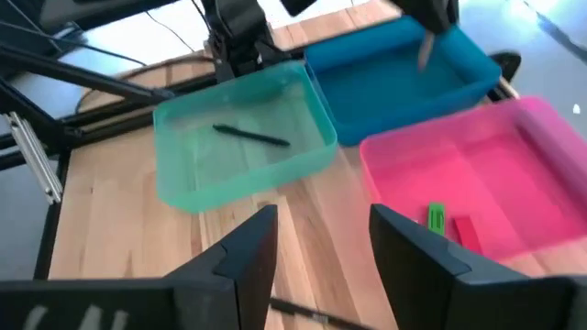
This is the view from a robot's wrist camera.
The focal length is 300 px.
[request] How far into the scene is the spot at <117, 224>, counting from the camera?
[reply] The camera is 45.4 centimetres from the spot at <117, 224>.
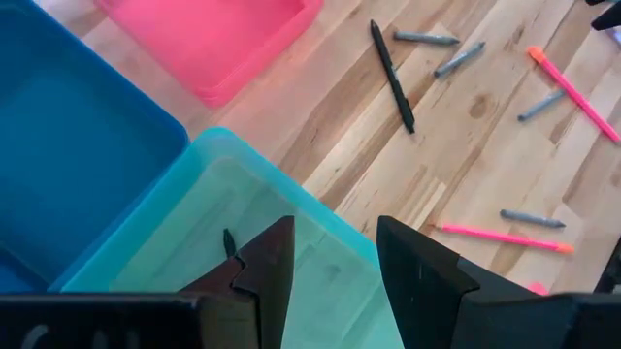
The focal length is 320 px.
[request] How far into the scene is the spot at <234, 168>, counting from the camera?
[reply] The camera is 32.4 centimetres from the spot at <234, 168>.
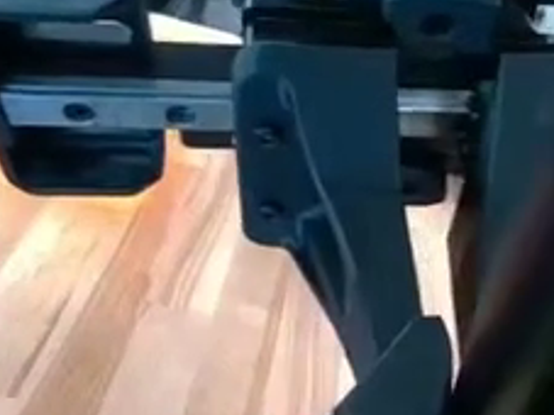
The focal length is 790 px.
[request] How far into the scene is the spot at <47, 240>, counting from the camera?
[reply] The camera is 57.2 centimetres from the spot at <47, 240>.
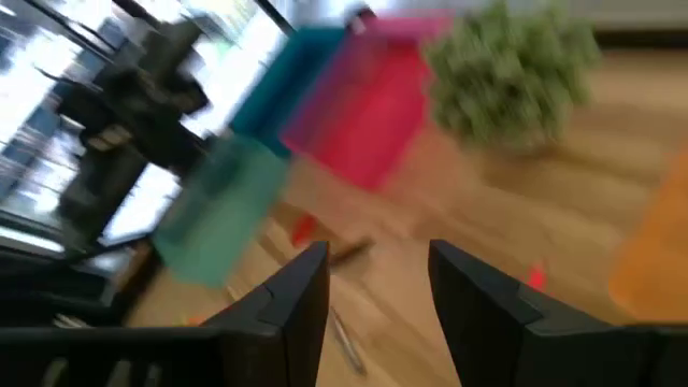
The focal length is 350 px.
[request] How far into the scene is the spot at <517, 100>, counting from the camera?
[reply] The camera is 28.9 centimetres from the spot at <517, 100>.
